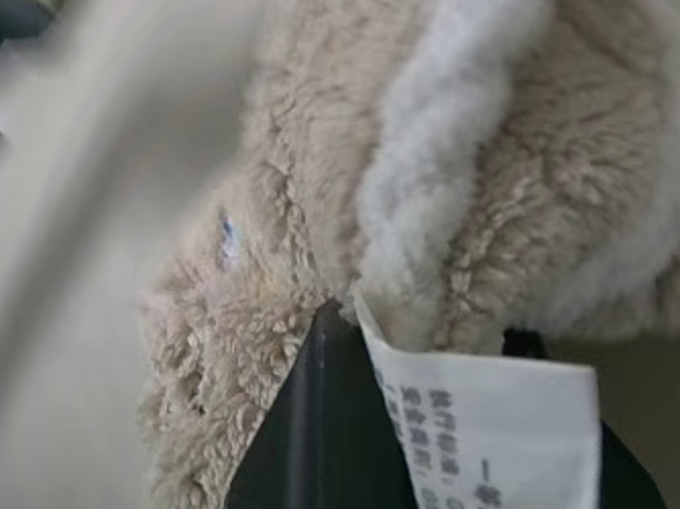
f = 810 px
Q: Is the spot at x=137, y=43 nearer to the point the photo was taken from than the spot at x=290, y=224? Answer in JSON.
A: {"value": false}
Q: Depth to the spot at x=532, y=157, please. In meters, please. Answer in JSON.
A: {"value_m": 0.065}
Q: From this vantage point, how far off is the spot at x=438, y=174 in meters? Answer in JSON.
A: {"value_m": 0.064}
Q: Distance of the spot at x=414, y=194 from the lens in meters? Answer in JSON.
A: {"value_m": 0.064}
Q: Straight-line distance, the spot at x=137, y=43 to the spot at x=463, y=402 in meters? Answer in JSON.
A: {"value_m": 0.323}
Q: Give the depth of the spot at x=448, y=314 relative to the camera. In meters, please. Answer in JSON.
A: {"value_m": 0.063}
